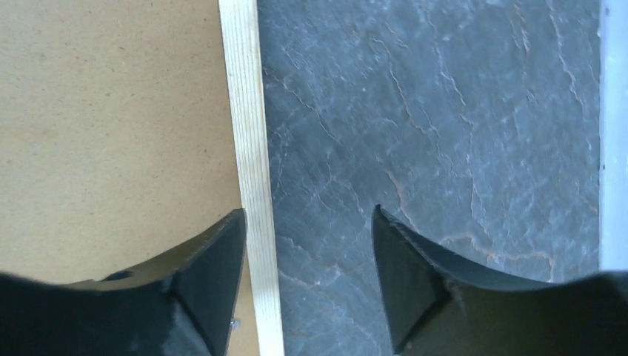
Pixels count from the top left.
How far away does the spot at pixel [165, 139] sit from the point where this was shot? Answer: 152 mm.
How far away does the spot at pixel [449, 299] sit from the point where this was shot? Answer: 68 mm.
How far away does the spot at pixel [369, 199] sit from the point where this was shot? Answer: 209 mm.
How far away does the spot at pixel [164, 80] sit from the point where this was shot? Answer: 144 mm.
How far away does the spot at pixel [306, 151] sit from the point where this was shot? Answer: 184 mm.
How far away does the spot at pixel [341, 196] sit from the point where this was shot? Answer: 202 mm.
